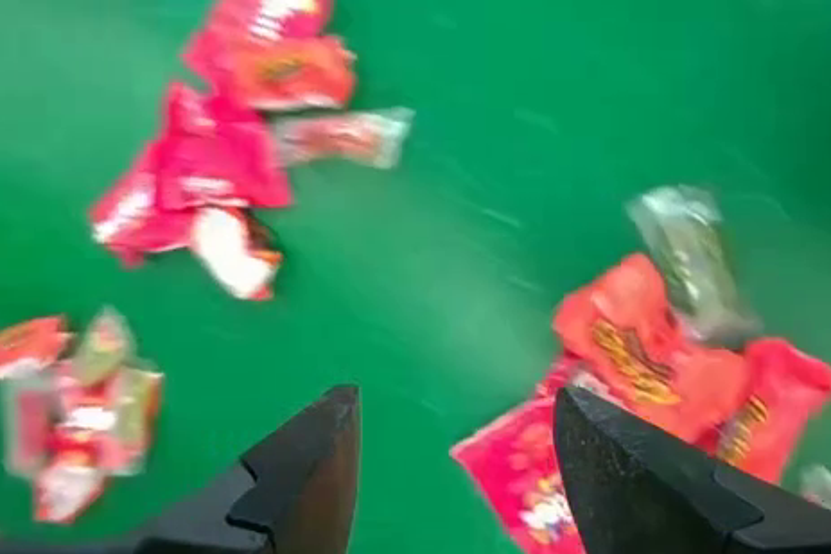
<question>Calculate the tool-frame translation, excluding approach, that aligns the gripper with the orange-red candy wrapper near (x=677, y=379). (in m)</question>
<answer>Aligning the claw with the orange-red candy wrapper near (x=677, y=379) in the gripper's own frame takes 0.098 m right and 0.052 m down.</answer>
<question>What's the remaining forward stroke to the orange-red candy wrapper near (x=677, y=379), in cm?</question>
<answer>The remaining forward travel before the fingers are even with the orange-red candy wrapper near (x=677, y=379) is 12.4 cm.</answer>
